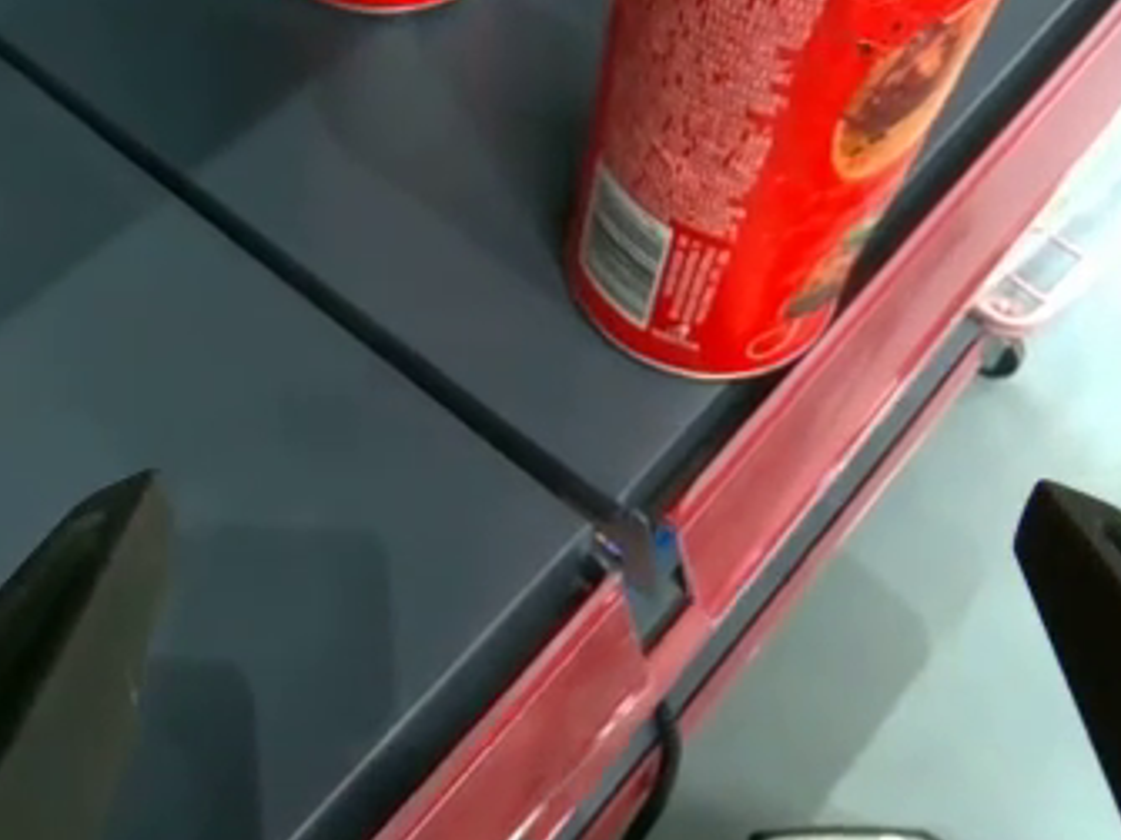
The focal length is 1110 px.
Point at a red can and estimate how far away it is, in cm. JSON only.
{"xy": [784, 55], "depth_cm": 17.8}
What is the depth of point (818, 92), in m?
0.18
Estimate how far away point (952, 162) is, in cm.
29.2
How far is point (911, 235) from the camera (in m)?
0.28
